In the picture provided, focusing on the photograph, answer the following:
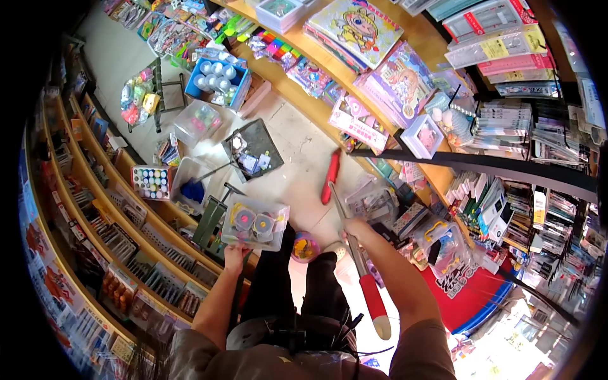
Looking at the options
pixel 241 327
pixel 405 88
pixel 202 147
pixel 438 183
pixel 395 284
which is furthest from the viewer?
pixel 202 147

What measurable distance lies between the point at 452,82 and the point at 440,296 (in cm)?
124.3

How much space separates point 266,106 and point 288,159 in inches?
12.75

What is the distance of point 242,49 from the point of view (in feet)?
2.66

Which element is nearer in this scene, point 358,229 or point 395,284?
point 395,284

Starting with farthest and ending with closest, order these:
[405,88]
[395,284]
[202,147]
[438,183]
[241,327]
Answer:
[202,147], [438,183], [405,88], [241,327], [395,284]

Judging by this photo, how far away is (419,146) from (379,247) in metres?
0.29

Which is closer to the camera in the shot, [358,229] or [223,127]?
[358,229]

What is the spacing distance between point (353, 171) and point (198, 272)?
1024mm

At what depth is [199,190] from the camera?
0.95 meters

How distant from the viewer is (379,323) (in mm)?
206

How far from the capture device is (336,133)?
40.89 inches

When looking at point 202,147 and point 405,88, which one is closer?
point 405,88

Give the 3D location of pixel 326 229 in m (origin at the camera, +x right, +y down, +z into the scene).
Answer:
(0.071, 0.253, 1.263)

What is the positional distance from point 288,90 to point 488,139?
0.92 m

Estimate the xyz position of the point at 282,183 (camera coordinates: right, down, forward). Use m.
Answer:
(-0.189, -0.041, 1.111)

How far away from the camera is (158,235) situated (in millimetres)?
694

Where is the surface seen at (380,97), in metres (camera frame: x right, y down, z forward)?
(0.168, -0.242, 0.444)

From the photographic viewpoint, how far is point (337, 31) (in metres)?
0.34

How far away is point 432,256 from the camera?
2.313 feet

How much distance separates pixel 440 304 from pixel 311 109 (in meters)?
1.44

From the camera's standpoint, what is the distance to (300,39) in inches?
16.60

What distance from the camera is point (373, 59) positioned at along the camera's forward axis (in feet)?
1.23
